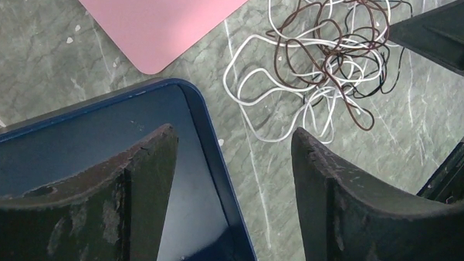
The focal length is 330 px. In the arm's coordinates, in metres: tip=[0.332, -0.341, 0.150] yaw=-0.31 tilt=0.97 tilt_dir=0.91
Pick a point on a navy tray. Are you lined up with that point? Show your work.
Navy tray: at (1, 164)
Where the gripper would land if lowered vertically: (165, 112)
Offset right in the picture ≈ -0.113 m
Offset up in the picture ≈ -0.033 m
Picture right, in the arm's axes = (cos(yaw), sin(yaw)) = (cos(-0.31), sin(-0.31)) = (0.952, -0.305)
Picture up, in the arm's axes = (-sin(yaw), cos(yaw)) = (0.305, 0.952)
Move = offset right × picture right + offset up × picture up = -0.113 × (0.952, -0.305) + (-0.033) × (0.305, 0.952) = (-0.118, 0.003) m
Target = tip + move = (0.332, -0.341) + (-0.118, 0.003) = (0.214, -0.338) m
Length of the move = √((-0.118)² + 0.003²) = 0.118 m
Lined up (within 0.02 m)? 0.118 ≥ 0.02, so no
